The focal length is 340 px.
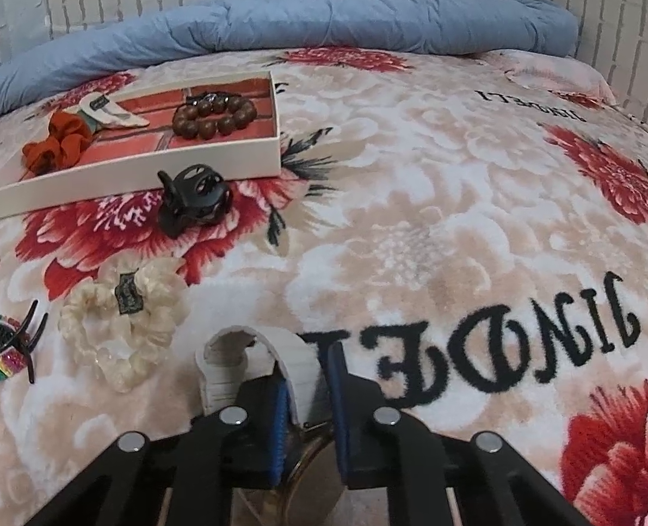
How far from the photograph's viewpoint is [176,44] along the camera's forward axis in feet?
2.06

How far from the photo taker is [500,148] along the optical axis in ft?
1.04

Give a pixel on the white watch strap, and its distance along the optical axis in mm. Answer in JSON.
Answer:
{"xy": [305, 369], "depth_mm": 100}

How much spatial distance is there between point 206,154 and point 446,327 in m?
0.21

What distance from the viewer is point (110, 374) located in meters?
0.13

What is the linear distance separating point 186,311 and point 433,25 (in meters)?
0.85

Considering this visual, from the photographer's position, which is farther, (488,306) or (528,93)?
(528,93)

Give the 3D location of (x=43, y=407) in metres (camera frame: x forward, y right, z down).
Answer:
(0.117, -0.147, 0.077)

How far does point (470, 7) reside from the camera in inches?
24.28

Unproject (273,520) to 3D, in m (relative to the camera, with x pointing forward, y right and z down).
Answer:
(0.080, -0.014, 0.080)

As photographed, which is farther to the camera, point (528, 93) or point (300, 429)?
point (528, 93)

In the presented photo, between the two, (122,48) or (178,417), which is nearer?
(178,417)

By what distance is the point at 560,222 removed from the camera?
0.764 feet

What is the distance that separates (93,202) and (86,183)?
1.9cm

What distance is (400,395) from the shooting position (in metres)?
0.14

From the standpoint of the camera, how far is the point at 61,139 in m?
0.28

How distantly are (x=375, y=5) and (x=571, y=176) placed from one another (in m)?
0.67

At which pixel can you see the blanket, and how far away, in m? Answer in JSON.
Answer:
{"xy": [415, 245], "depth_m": 0.210}

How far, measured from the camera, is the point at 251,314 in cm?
17.3
